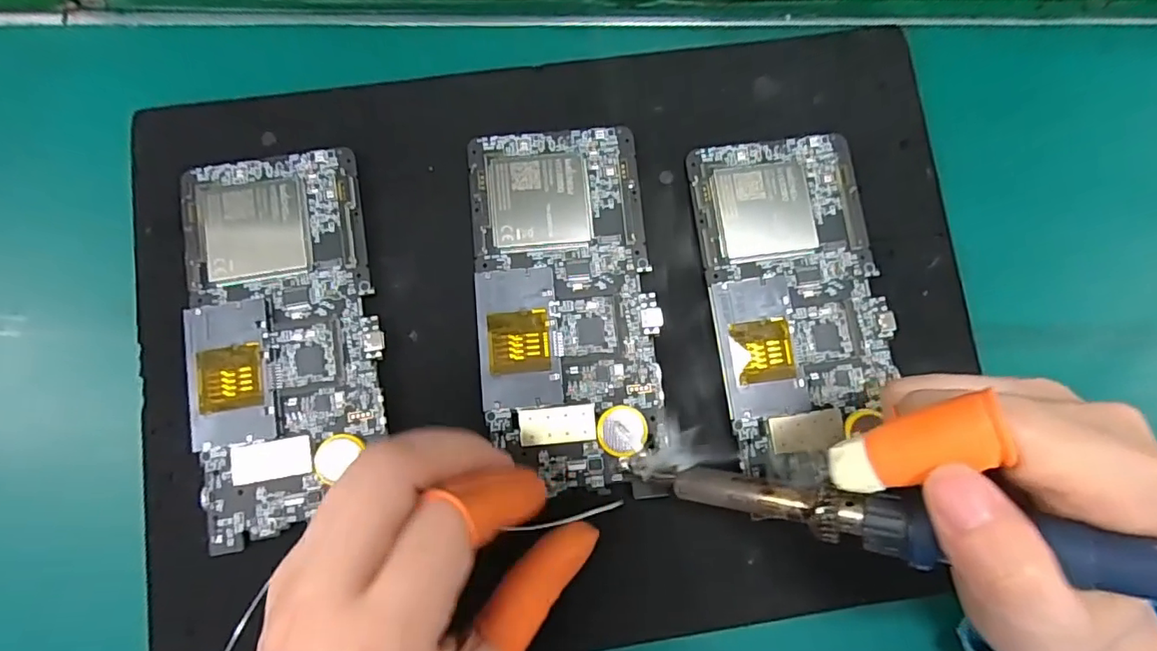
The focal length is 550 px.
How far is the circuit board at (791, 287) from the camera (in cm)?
23.0
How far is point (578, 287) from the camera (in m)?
0.221
